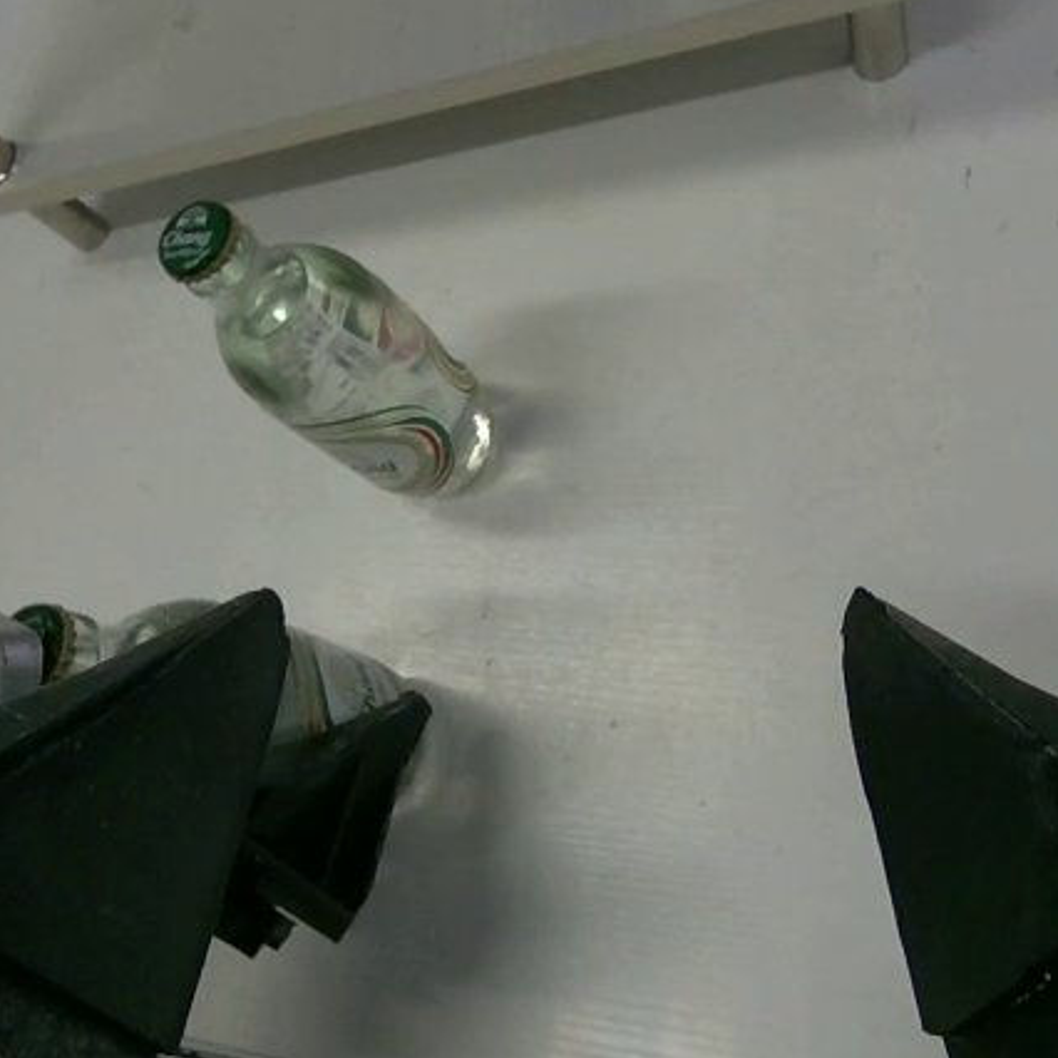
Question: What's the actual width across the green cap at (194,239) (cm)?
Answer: approx. 2.7 cm

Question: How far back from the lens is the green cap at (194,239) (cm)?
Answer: approx. 29.8 cm

